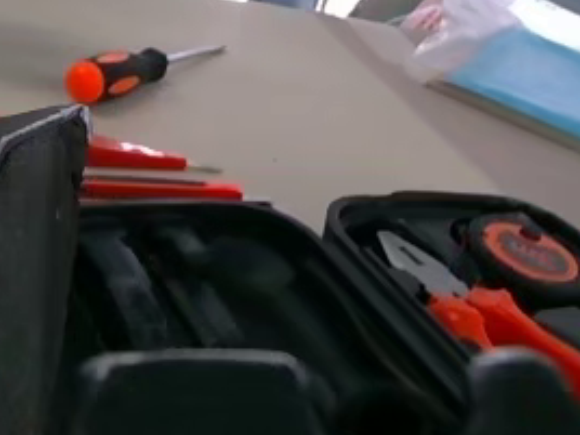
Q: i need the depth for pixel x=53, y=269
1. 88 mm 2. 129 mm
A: 1.
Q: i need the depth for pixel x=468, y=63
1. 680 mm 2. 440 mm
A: 1.
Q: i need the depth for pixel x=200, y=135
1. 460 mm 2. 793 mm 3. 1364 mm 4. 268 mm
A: 1.
